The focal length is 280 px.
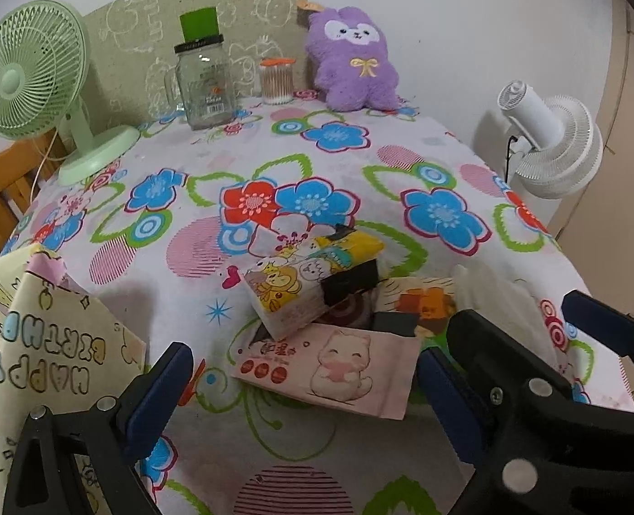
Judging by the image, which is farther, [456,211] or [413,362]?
[456,211]

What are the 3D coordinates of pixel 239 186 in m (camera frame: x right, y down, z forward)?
(-0.072, -0.067, 0.250)

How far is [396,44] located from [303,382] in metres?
0.596

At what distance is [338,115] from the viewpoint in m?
0.370

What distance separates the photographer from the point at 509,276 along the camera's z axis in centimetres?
17.6

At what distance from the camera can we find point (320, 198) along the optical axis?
23.3 centimetres

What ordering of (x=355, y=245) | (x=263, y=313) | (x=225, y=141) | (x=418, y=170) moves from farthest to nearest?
(x=225, y=141)
(x=418, y=170)
(x=355, y=245)
(x=263, y=313)

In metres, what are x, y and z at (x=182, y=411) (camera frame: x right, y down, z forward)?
(-0.071, 0.082, 0.121)

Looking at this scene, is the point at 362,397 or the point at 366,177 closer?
the point at 362,397

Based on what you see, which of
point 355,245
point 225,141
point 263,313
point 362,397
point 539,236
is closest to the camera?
point 362,397

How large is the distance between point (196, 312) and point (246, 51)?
18.61 inches

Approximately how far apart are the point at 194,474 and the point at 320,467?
0.064 metres

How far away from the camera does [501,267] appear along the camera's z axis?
18.2cm

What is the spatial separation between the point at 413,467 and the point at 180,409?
125 mm

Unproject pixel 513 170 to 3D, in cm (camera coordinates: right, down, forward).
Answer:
(46.5, -20.7, 51.8)

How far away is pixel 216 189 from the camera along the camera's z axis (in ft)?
0.817

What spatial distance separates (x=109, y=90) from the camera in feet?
1.165

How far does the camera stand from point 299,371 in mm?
121

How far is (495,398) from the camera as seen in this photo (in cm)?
5.6

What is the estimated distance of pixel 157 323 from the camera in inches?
6.16

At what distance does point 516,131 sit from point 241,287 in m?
0.650

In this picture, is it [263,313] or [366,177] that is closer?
[263,313]

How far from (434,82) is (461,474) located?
66.6 cm
